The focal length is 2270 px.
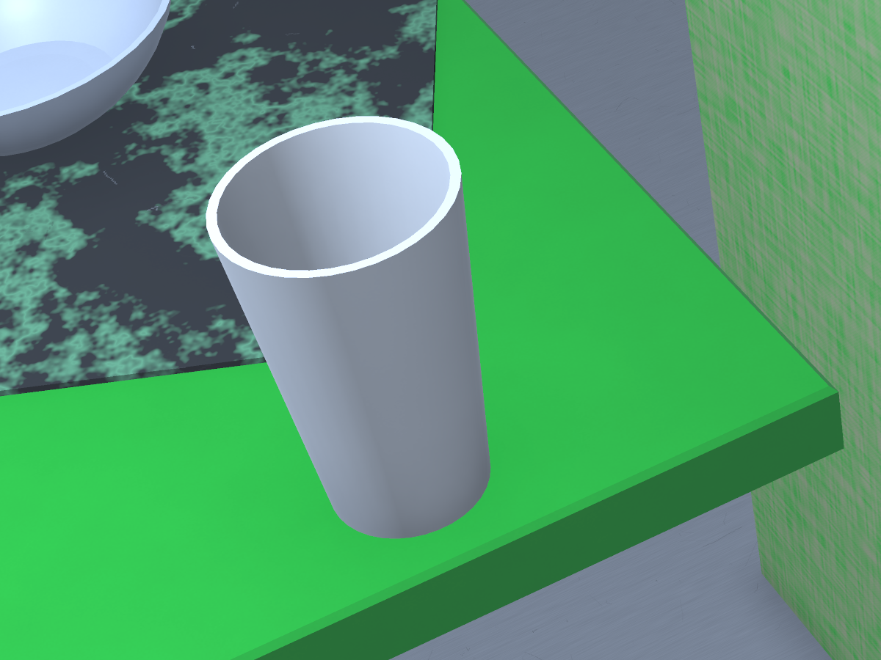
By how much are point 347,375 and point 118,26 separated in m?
0.32

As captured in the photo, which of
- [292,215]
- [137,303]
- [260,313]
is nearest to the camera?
[260,313]

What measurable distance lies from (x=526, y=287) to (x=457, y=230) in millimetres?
137

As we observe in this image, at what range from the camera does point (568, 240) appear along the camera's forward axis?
752mm

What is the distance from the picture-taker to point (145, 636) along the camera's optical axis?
25.59 inches

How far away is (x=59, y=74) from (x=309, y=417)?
0.971 feet

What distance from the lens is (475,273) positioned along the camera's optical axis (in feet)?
2.45

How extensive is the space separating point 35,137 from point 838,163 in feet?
2.00

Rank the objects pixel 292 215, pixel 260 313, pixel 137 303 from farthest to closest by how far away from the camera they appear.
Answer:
pixel 137 303, pixel 292 215, pixel 260 313

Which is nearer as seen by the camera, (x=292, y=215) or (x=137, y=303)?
(x=292, y=215)

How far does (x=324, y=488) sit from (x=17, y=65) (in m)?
0.30

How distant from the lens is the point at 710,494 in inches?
26.72

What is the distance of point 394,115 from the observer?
2.695 feet

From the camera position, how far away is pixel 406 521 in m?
0.66

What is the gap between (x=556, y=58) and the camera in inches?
91.99

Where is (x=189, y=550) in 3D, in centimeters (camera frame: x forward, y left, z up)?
(67.4, 7.5, -6.6)

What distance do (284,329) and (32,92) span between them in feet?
1.00

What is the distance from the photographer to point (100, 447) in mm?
716

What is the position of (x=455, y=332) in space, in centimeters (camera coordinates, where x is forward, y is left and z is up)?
(62.0, -0.4, -0.1)

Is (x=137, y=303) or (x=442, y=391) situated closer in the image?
(x=442, y=391)

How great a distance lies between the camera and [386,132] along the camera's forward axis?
2.073ft

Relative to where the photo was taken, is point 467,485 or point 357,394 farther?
point 467,485

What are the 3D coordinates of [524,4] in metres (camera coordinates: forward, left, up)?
(2.426, -0.090, 0.349)
